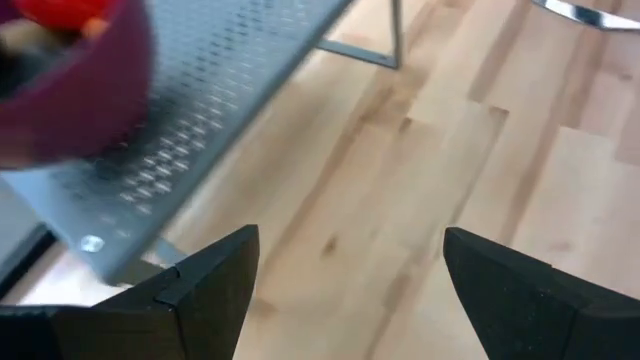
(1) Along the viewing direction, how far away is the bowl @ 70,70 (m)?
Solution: 0.136
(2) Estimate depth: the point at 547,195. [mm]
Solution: 263
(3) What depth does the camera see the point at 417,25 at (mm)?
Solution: 390
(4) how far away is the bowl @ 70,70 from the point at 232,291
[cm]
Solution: 12.5
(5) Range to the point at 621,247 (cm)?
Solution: 23.4
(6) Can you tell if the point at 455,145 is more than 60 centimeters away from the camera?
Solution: No
